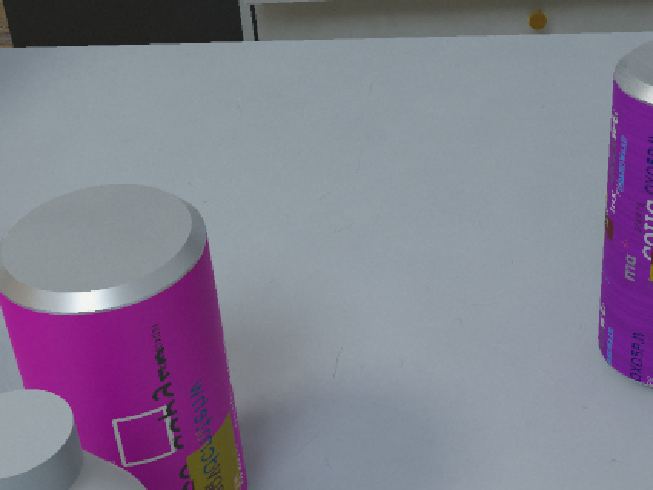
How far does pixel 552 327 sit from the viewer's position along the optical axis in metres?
0.495

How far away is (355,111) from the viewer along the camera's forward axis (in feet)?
2.179

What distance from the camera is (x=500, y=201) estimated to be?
577 millimetres

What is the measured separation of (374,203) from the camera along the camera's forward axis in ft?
1.918

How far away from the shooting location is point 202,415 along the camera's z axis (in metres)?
0.380

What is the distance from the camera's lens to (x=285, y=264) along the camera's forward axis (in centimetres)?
54.8

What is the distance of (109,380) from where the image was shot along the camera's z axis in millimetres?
354
